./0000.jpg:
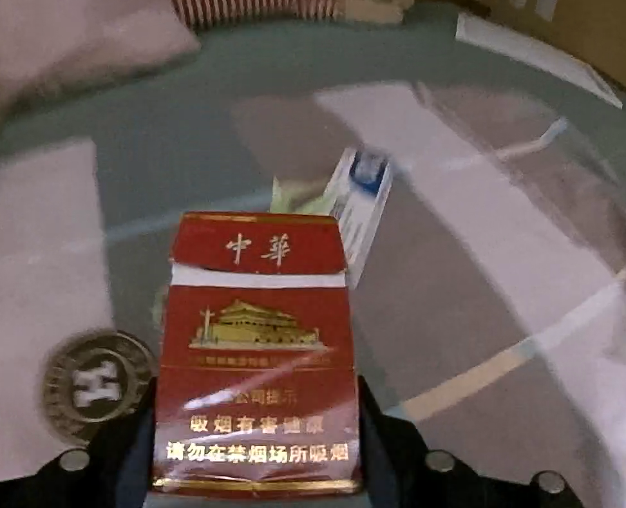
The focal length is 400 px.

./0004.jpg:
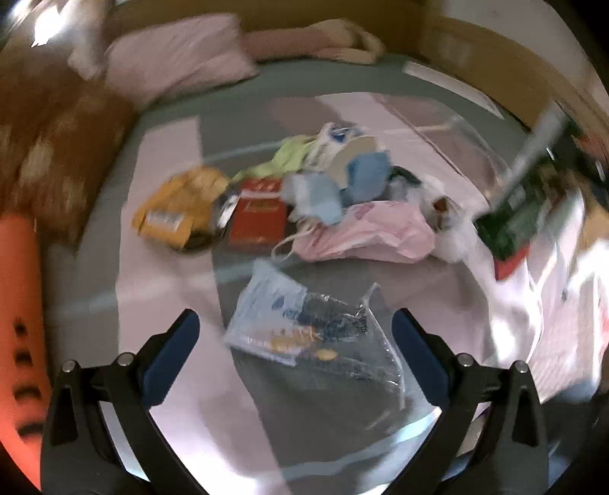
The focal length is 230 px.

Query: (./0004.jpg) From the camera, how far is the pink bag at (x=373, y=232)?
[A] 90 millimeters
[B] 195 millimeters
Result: [B]
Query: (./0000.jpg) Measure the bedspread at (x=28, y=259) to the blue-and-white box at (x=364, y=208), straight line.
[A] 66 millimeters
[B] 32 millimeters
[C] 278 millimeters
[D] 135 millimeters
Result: [C]
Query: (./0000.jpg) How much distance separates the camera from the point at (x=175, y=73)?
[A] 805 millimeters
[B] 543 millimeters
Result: [B]
